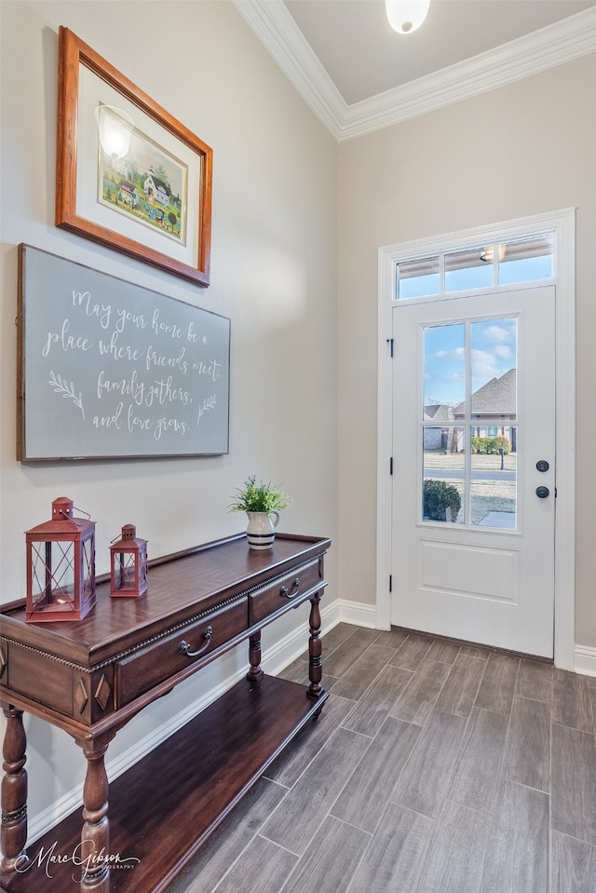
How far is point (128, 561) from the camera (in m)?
1.274
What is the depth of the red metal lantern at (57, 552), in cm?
115.1
